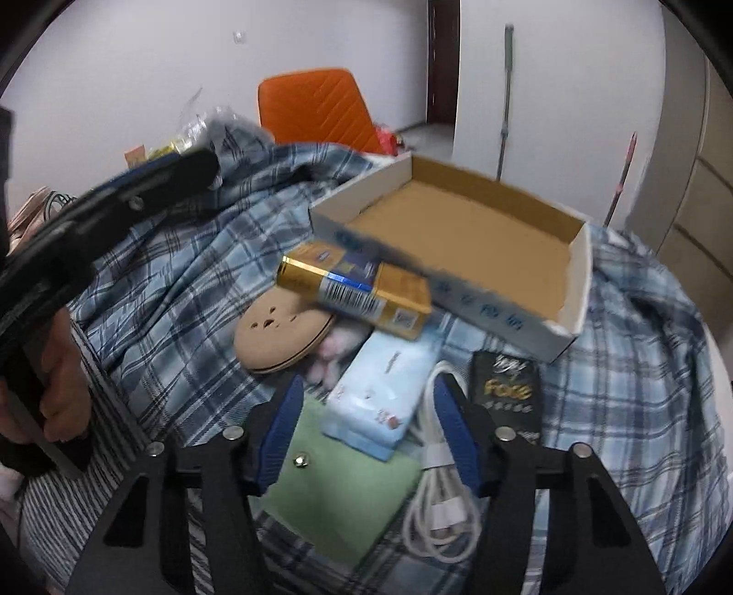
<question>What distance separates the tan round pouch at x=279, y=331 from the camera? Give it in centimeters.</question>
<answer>16.4</answer>
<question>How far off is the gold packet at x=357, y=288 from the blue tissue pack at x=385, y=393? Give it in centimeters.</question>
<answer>5.6</answer>
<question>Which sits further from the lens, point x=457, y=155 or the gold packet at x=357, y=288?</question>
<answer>point x=457, y=155</answer>
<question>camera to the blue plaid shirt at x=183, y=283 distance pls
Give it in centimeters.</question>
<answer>23.7</answer>
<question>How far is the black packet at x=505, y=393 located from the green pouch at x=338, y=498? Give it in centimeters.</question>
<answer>10.9</answer>
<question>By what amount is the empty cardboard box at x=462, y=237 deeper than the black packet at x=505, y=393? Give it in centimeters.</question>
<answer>12.9</answer>
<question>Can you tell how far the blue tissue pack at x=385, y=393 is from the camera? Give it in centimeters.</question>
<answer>13.7</answer>
